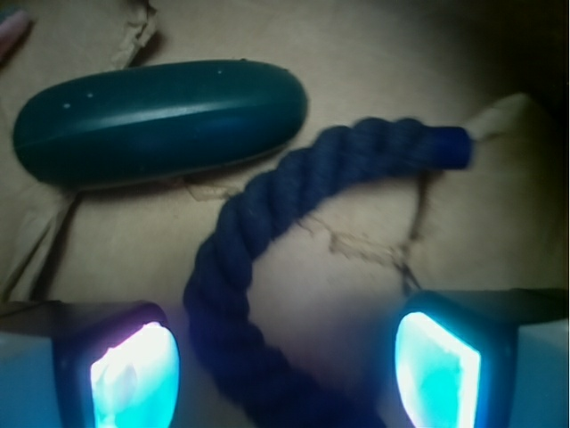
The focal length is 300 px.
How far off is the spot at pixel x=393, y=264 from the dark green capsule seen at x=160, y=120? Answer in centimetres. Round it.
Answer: 8 centimetres
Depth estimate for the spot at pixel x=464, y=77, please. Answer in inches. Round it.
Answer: 4 inches
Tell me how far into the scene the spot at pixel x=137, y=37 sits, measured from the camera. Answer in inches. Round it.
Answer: 3 inches
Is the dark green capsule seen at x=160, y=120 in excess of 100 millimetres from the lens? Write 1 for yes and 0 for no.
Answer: 0
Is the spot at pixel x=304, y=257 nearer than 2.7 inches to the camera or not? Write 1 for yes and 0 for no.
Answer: 0
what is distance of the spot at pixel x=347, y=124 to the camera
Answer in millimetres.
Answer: 89 millimetres
